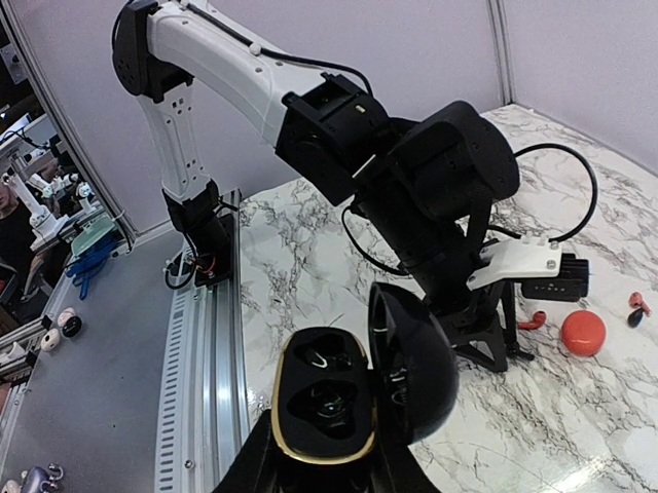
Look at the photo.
Question: The spot at 264,24 farther than the spot at 376,206 by?
Answer: 13.8 inches

Question: Determine whether the spot at 155,411 is positioned farther from the camera than the spot at 611,167. Write 1 for yes and 0 for no.
Answer: 0

Question: Which is nearer to us in this shot, the spot at 295,229 or the spot at 251,48?
Answer: the spot at 251,48

Question: how far away is the spot at 463,430 from the camera in this shot
Answer: 10.5 inches

Question: Give the 3D distance separating the spot at 295,229 and the spot at 376,206.
Answer: 13.6 inches

Question: What is the Euclidean distance between the spot at 251,48 and the spot at 155,411?
Answer: 16.7 inches

